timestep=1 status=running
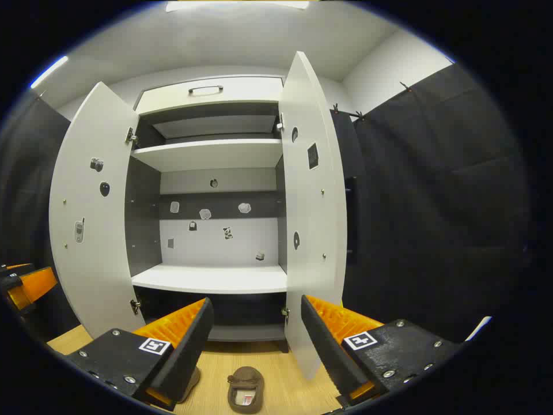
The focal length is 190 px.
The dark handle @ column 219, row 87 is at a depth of 47 cm.
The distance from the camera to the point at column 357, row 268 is 97 cm.
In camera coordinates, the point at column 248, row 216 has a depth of 78 cm.
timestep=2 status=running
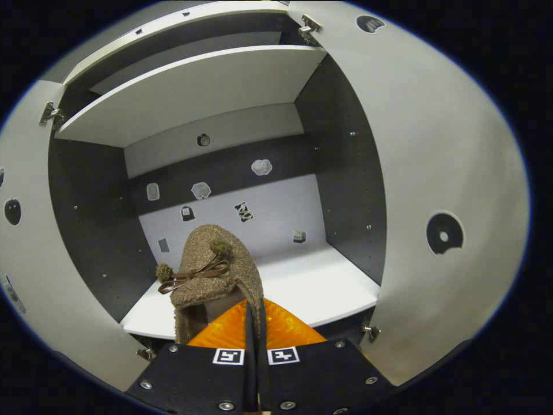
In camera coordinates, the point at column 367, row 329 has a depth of 25 cm.
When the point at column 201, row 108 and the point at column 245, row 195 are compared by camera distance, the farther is the point at column 245, row 195.
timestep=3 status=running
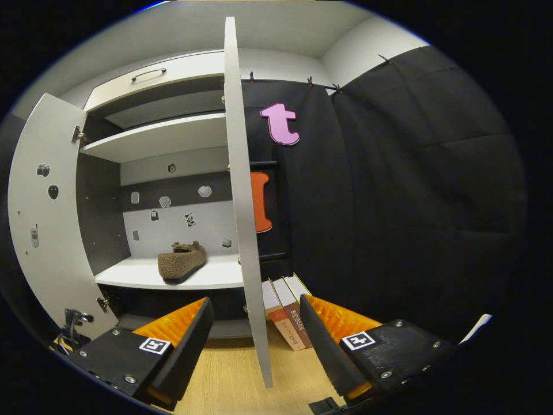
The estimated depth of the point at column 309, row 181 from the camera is 92 cm.
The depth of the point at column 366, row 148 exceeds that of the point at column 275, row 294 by 45 cm.
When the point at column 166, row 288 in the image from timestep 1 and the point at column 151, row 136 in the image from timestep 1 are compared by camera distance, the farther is the point at column 151, row 136 in the image from timestep 1.
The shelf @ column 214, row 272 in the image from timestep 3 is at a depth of 48 cm.
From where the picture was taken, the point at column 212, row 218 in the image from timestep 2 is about 47 cm away.
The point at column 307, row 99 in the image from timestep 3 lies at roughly 95 cm from the camera.
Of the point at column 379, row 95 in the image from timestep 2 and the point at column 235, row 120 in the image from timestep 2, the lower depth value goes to the point at column 379, row 95 in the image from timestep 2.
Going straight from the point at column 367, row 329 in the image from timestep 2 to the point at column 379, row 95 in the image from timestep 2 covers 42 cm.
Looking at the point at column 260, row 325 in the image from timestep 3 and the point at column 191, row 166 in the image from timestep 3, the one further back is the point at column 191, row 166 in the image from timestep 3.
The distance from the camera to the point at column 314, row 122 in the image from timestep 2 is 38 cm.
